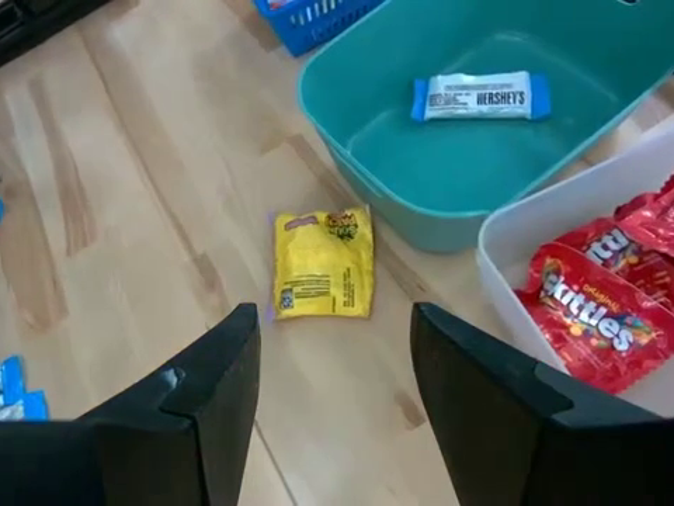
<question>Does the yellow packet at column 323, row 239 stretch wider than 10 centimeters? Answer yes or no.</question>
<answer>no</answer>
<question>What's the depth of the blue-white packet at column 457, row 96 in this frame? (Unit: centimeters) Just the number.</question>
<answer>31.6</answer>
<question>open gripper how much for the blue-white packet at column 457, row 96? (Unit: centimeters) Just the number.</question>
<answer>2.8</answer>
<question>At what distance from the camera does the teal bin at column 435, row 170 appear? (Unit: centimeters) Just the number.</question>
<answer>31.4</answer>
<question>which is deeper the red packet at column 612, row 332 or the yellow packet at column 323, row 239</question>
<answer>yellow packet</answer>
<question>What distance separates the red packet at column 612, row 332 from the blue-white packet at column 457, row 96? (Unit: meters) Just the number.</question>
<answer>0.179</answer>
